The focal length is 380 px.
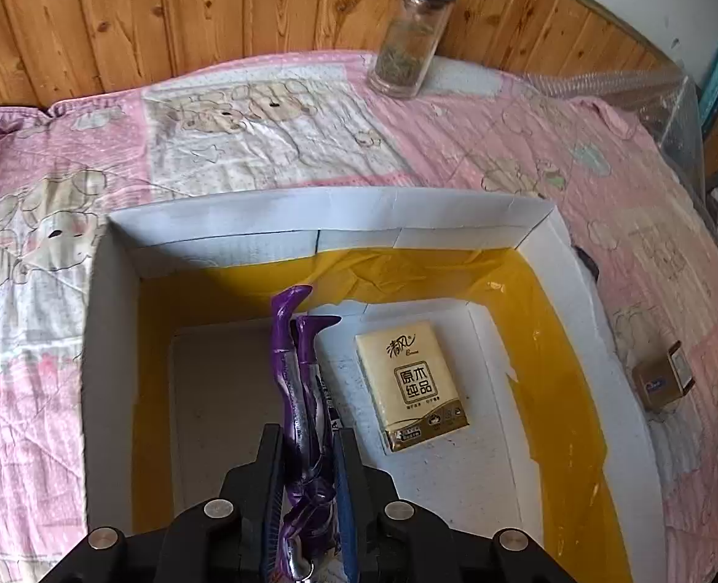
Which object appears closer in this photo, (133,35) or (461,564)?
(461,564)

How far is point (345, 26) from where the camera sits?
38.3 centimetres

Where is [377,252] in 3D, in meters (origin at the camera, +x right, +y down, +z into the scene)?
(0.009, -0.019, 0.184)

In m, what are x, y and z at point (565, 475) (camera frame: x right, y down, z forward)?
(0.120, 0.097, 0.171)

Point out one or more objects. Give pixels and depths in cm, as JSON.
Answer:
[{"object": "beige tissue packet", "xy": [411, 393], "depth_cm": 20.1}]

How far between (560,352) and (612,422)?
0.05m

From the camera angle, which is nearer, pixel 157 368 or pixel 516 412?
pixel 157 368

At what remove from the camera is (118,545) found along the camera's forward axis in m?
0.05

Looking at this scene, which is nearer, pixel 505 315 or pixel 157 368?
pixel 157 368

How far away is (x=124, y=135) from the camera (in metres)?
0.30

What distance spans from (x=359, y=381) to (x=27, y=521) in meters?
0.23

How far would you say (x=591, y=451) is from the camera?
0.508ft

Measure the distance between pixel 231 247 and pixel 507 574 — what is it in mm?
149

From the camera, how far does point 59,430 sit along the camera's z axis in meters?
0.17

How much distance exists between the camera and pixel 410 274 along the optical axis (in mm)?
207

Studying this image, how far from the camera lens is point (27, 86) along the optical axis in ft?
0.85

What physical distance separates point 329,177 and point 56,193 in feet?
0.81

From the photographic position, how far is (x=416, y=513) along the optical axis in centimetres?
7.1
